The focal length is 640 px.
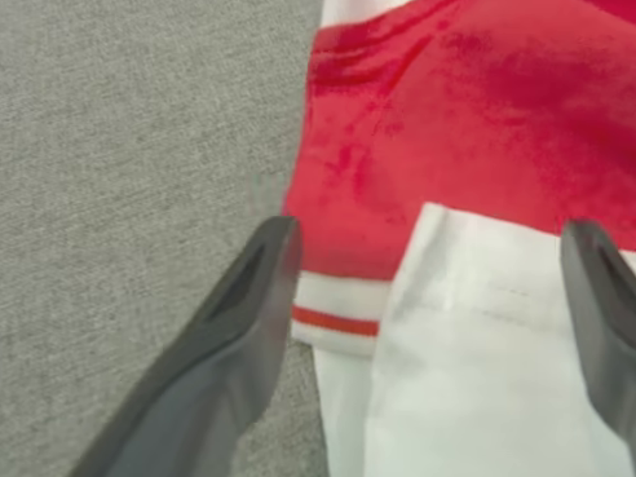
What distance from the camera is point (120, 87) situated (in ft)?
0.620

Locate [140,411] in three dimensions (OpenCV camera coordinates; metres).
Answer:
(-0.019, 0.019, 0.073)

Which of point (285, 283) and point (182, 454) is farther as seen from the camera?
point (285, 283)

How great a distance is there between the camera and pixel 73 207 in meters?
0.166

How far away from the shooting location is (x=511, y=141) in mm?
117

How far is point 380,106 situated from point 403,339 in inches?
2.05

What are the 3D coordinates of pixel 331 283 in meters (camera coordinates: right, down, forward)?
(0.003, 0.009, 0.129)

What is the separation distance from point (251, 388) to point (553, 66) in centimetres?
7.6

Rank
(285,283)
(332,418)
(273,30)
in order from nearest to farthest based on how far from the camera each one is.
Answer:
(285,283), (332,418), (273,30)

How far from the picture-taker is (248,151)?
165mm

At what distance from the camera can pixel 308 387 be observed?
0.423 ft

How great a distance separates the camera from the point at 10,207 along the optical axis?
169mm

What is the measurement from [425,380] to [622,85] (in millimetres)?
63

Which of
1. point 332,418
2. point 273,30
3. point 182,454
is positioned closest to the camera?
point 182,454

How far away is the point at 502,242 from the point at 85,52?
0.489 feet

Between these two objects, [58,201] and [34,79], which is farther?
[34,79]

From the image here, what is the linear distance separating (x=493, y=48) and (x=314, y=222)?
0.050m

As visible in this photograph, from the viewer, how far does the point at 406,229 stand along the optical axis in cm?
12.1

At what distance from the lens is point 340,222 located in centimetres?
12.8

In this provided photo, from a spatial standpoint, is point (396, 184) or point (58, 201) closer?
point (396, 184)

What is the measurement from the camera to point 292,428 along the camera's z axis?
0.125 m

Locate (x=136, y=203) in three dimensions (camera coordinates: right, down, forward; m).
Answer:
(-0.044, -0.009, 0.162)
